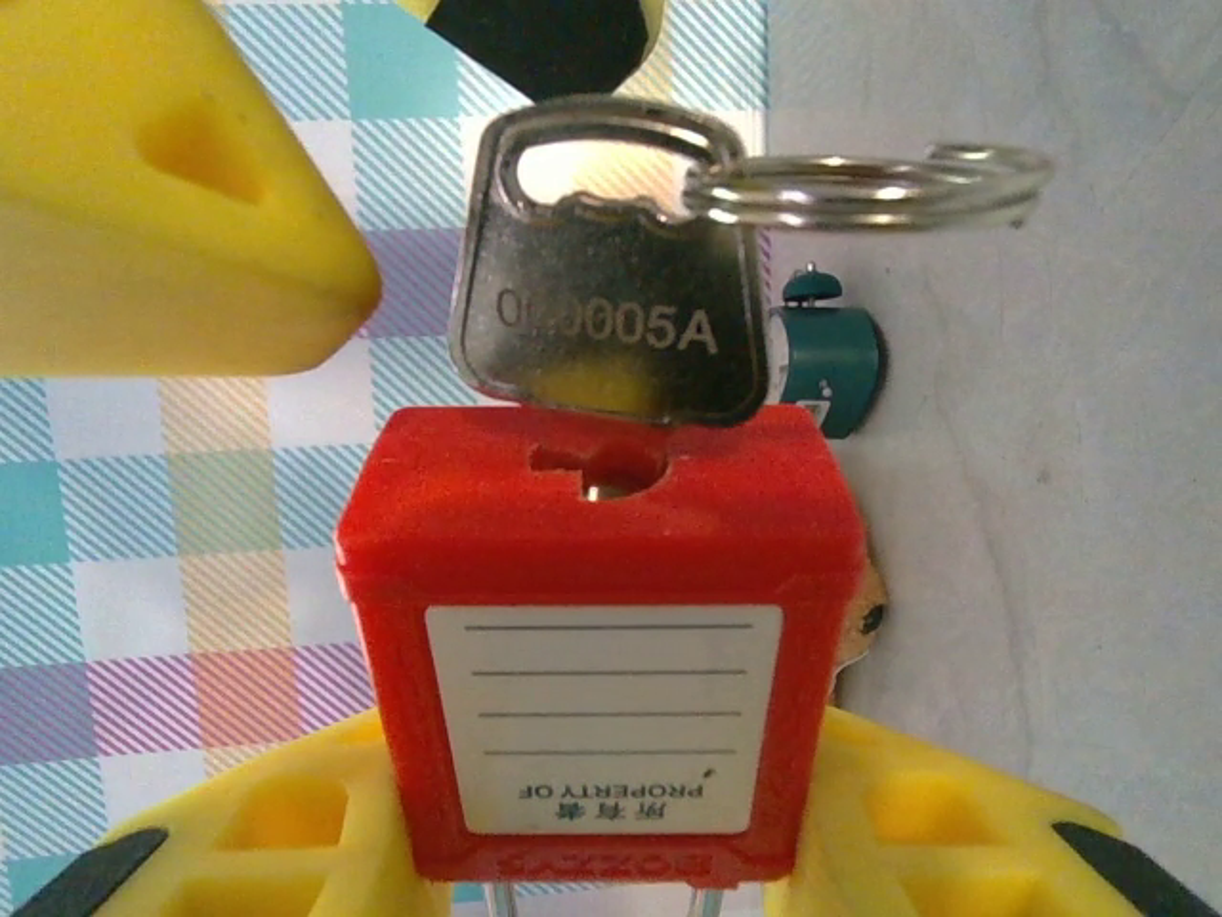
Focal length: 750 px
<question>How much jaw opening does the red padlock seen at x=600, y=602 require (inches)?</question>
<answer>1.4</answer>
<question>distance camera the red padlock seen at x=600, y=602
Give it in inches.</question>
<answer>2.2</answer>
